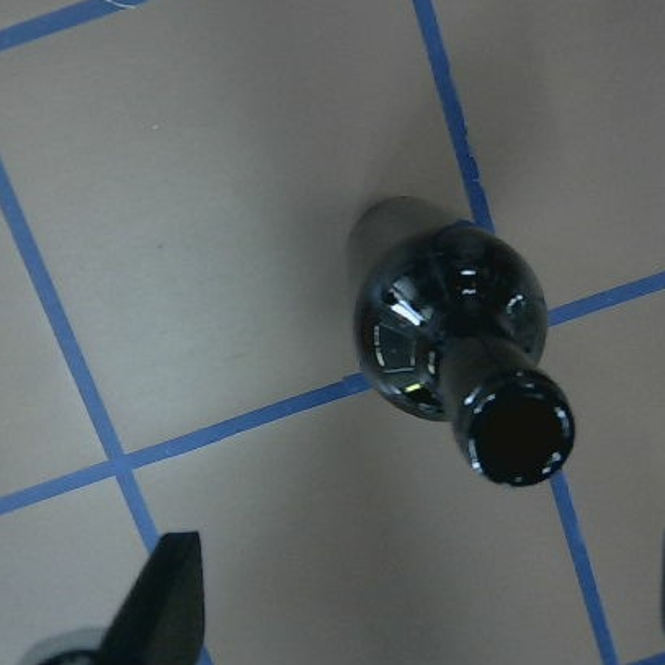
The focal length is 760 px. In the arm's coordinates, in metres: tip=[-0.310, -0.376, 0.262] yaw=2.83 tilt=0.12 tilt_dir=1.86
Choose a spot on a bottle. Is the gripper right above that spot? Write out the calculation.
Bottle: at (450, 314)
Going straight down, the gripper lands at: (383, 381)
Gap right in the image ≈ 0.021 m
Gap up in the image ≈ 0.026 m
Image right, in the arm's axes = (cos(yaw), sin(yaw)) = (cos(2.83), sin(2.83)) = (-0.952, 0.307)
Image up, in the arm's axes = (-sin(yaw), cos(yaw)) = (-0.307, -0.952)
Move = gap right × image right + gap up × image up = 0.021 × (-0.952, 0.307) + 0.026 × (-0.307, -0.952) = (-0.028, -0.018) m
New position = tip + move = (-0.310, -0.376) + (-0.028, -0.018) = (-0.338, -0.394) m
Length of the move = √((-0.028)² + (-0.018)²) = 0.033 m
Lined up (within 0.02 m)? 0.033 ≥ 0.02, so no
